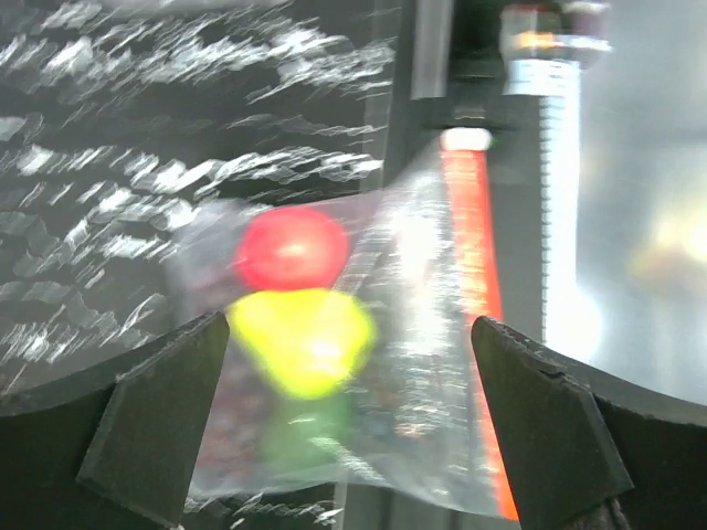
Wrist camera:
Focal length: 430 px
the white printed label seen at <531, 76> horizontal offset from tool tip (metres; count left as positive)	-0.164
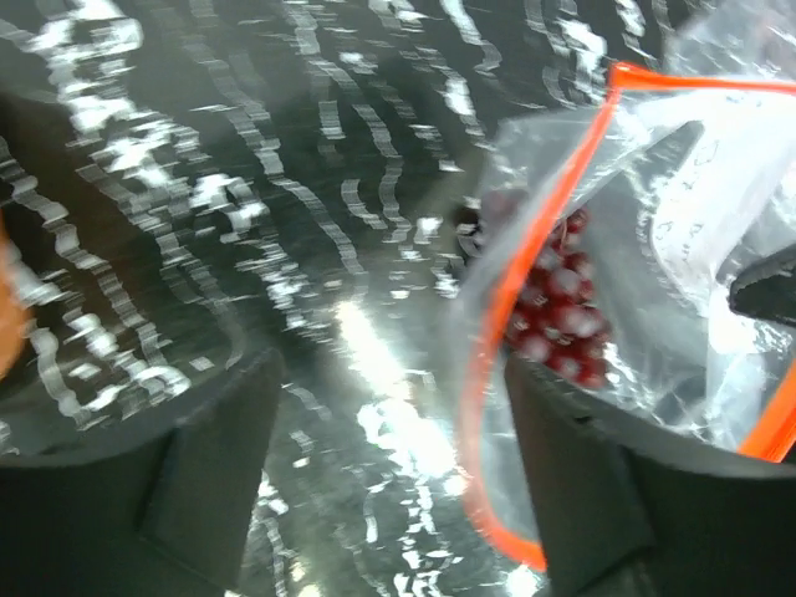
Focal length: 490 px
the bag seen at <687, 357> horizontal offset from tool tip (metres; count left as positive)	-0.250
